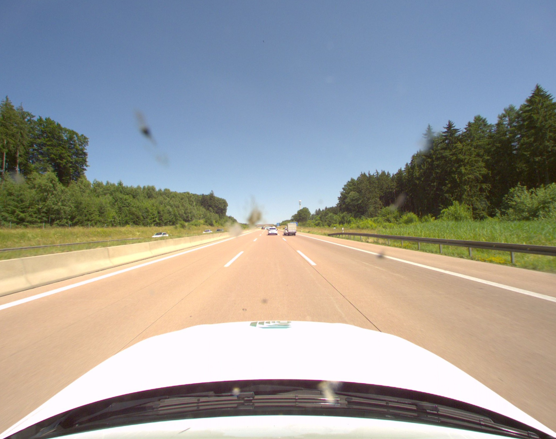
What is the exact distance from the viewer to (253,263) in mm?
10302

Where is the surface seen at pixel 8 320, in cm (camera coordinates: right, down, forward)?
(-458, 169, 407)

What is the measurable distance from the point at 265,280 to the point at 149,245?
9127 millimetres

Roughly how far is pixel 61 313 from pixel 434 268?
398 inches

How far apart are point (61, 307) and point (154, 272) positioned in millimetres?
3837

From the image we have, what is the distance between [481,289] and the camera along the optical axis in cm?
597

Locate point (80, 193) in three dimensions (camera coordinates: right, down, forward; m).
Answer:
(-50.61, -6.37, 62.83)

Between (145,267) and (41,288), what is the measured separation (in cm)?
358

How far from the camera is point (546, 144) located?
4994 cm

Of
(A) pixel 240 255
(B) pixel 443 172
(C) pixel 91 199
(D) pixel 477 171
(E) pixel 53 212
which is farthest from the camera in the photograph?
(B) pixel 443 172

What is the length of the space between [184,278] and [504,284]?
8.39 m

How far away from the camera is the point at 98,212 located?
2286 inches

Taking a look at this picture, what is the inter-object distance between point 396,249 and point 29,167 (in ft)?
333

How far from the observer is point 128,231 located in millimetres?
52623

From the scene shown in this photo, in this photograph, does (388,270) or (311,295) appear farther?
(388,270)

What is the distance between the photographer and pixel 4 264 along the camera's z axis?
5965mm

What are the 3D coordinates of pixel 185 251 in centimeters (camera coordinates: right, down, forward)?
(-595, 204, 1604)

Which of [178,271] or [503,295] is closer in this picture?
[503,295]

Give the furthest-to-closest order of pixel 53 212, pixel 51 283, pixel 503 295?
pixel 53 212 > pixel 51 283 > pixel 503 295

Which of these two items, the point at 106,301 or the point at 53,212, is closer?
the point at 106,301

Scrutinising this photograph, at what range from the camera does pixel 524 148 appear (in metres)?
60.1

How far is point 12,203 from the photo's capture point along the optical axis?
124 feet

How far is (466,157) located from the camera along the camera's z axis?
55.4 metres
